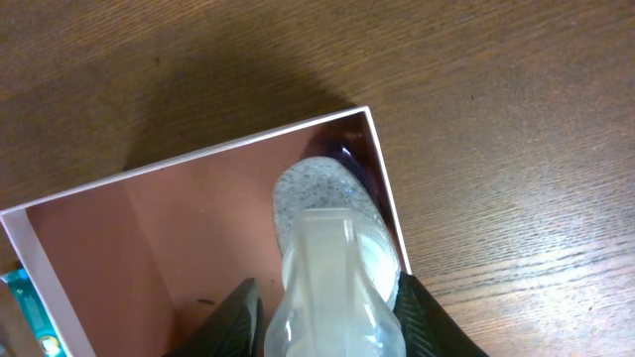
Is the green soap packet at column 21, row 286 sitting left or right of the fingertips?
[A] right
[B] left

B

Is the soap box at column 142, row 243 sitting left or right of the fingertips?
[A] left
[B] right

A

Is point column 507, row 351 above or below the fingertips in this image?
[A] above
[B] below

B

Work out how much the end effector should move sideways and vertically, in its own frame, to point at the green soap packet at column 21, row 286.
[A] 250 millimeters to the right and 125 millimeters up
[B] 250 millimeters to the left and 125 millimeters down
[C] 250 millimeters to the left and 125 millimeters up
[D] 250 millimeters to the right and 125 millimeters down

B

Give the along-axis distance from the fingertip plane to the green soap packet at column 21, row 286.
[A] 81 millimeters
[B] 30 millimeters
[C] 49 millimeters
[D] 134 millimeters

D

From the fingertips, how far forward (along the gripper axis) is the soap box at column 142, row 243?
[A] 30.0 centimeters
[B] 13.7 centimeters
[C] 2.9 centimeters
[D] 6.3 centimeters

B

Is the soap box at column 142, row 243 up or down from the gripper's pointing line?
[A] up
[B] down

B

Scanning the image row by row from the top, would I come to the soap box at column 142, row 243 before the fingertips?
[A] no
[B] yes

B

